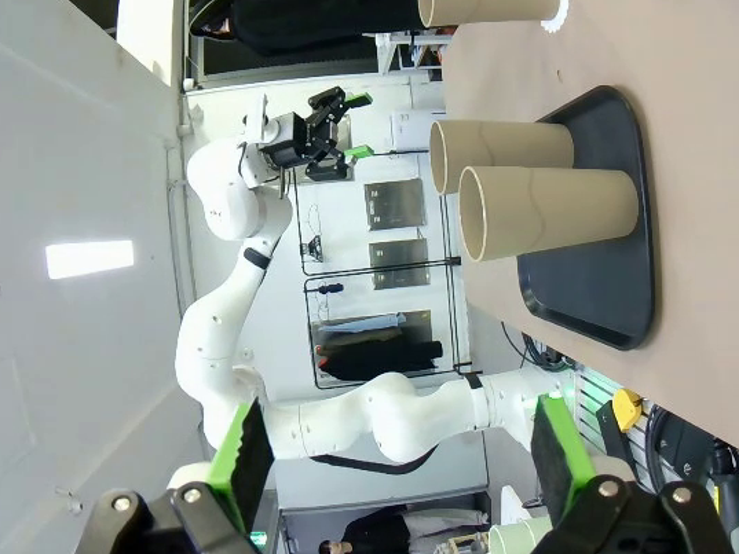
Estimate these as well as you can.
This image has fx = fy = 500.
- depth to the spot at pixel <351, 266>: 4.4 m
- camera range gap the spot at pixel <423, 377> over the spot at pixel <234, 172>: 3.5 m
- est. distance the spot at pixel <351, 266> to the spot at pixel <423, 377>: 1.1 m
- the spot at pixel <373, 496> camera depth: 4.5 m
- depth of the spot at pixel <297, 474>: 4.4 m
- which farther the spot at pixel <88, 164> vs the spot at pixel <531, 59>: the spot at pixel <88, 164>
